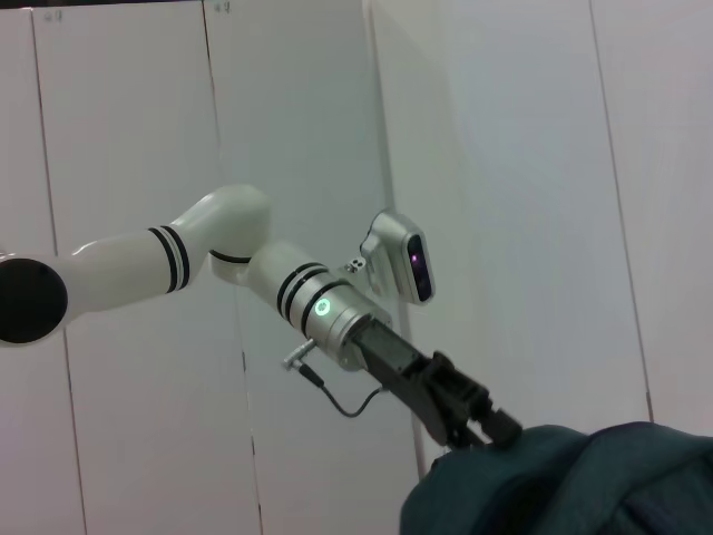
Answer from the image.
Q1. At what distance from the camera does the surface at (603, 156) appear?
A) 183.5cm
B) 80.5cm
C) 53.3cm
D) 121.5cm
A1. B)

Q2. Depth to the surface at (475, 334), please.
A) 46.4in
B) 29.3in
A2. A)

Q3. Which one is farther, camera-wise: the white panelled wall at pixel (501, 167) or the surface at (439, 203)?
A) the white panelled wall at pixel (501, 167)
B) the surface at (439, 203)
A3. B)

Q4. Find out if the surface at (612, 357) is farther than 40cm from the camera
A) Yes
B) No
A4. A)

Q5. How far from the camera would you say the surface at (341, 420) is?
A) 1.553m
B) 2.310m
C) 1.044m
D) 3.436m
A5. A)

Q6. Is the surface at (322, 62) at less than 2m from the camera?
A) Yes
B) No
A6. A)

